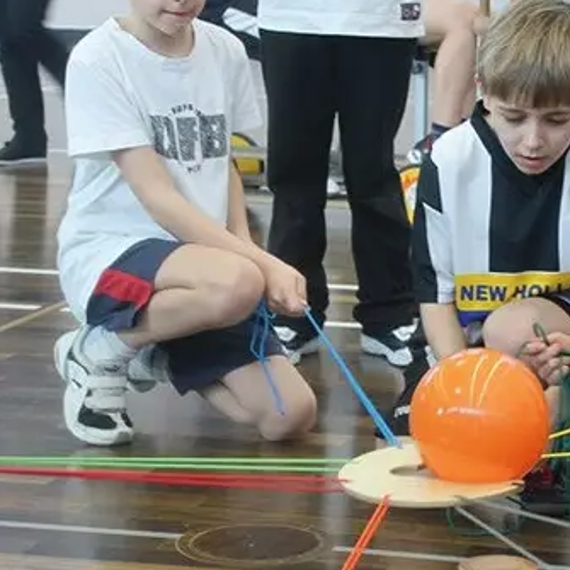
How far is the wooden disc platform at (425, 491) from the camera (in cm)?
289.3
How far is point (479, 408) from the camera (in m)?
2.842
